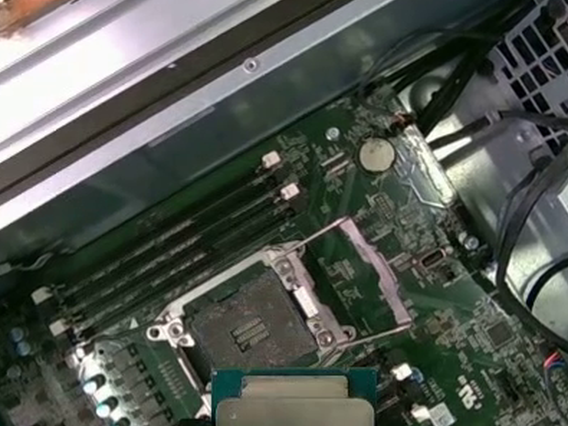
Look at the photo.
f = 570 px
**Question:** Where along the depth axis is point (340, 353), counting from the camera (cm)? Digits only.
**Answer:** 32.2

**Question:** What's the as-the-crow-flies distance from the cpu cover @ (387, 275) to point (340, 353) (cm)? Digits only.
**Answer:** 5.1

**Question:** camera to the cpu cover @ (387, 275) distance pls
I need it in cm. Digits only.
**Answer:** 32.3

